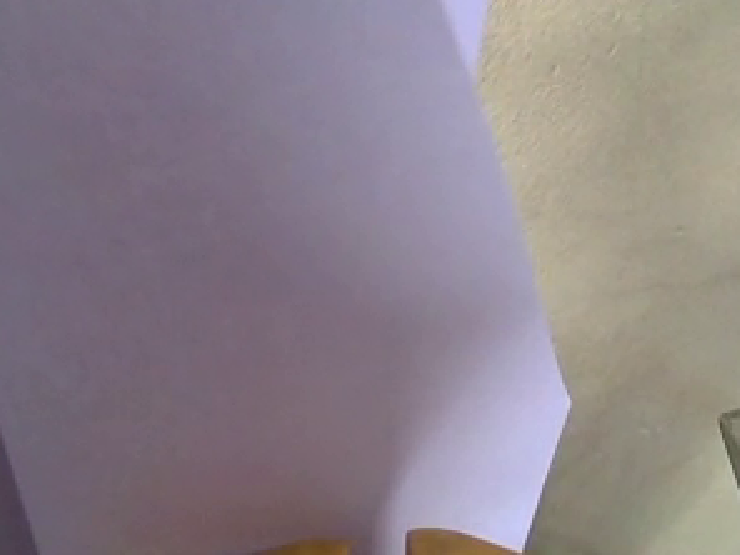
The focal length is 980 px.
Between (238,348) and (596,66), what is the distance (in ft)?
0.218

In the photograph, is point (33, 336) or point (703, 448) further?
point (703, 448)

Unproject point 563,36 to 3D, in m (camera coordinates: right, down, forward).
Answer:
(0.024, -0.030, 0.120)

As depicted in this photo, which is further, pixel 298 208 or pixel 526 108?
pixel 526 108

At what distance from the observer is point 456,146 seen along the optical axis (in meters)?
0.107

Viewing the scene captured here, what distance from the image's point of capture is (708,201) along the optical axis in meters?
0.179

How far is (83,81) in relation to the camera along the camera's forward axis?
7.1cm

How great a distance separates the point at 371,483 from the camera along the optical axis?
0.382 ft

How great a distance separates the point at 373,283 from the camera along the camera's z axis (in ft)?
0.338

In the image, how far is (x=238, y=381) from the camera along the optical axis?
9.3cm

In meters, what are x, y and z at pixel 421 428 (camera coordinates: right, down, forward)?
(0.006, 0.019, 0.122)

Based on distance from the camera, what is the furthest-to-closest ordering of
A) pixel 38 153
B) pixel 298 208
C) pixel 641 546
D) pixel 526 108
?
pixel 641 546 > pixel 526 108 > pixel 298 208 > pixel 38 153

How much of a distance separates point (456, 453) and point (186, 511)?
48mm

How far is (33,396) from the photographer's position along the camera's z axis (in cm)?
7.7

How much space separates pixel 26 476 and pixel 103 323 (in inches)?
0.54

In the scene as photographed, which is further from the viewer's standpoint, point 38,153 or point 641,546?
point 641,546

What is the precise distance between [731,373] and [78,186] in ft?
0.621

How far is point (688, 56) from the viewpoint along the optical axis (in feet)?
0.495

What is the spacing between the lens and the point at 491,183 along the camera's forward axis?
115 mm

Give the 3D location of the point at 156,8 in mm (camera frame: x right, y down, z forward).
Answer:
(-16, -21, 74)

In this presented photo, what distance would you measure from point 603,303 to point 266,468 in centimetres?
7.7

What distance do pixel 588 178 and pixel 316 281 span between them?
0.190 ft

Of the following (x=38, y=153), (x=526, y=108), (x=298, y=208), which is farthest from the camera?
(x=526, y=108)
